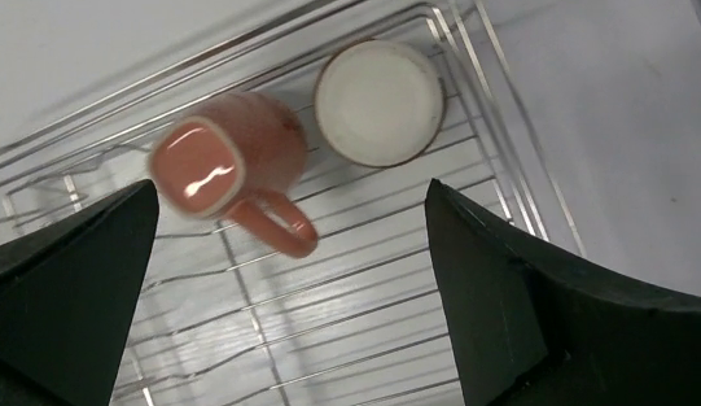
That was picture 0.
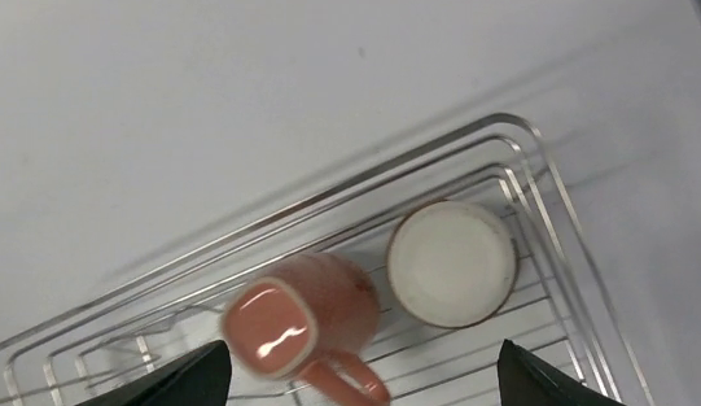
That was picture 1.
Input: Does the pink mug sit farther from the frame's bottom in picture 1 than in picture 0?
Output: No.
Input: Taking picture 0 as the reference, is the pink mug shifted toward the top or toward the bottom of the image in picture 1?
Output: Toward the bottom.
